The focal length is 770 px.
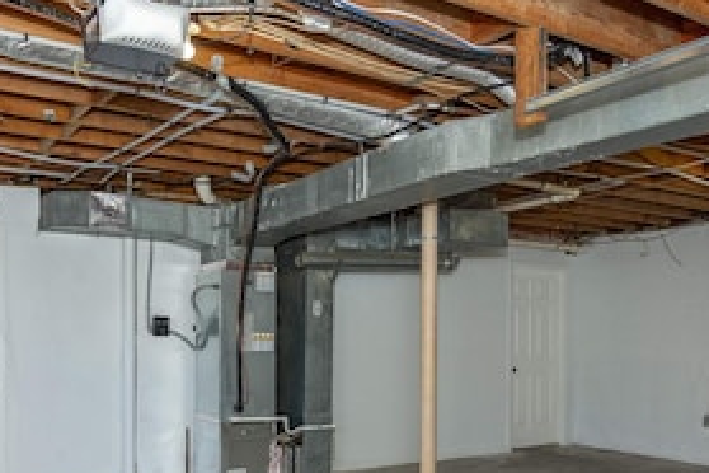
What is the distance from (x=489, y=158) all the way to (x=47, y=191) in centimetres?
374

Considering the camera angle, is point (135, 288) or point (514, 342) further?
point (514, 342)

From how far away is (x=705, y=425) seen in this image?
278 inches

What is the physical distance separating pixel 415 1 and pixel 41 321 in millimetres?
4098

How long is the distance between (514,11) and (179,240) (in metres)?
3.96

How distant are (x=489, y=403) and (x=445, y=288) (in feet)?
4.18

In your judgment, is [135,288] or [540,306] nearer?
[135,288]

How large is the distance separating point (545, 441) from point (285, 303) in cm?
380

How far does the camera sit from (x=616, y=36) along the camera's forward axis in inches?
118

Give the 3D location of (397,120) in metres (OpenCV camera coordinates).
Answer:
(0.22, -0.55, 3.92)

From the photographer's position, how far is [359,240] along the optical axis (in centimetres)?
626

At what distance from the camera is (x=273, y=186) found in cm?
547

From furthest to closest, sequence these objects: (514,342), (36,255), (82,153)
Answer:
(514,342) > (36,255) > (82,153)

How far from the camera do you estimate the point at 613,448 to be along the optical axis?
795 centimetres

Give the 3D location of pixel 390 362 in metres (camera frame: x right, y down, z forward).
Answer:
(0.35, 1.22, 7.22)

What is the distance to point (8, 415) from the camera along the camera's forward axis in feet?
18.2

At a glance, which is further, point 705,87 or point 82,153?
point 82,153

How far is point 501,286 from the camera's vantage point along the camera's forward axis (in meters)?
8.00

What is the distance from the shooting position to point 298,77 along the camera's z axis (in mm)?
3540

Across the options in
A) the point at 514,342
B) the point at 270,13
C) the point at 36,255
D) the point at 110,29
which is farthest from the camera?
the point at 514,342

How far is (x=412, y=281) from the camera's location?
7.45m

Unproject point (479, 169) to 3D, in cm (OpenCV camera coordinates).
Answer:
(56, -29, 350)

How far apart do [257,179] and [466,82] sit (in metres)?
2.29
